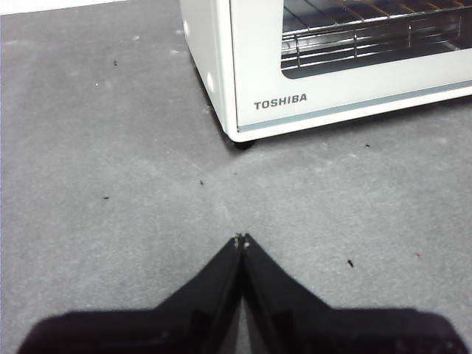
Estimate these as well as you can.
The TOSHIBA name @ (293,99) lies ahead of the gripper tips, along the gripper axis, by 0.145 m.
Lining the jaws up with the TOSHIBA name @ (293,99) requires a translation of 0.037 m to the right and 0.039 m up.
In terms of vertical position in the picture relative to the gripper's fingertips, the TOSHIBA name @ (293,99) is further up.
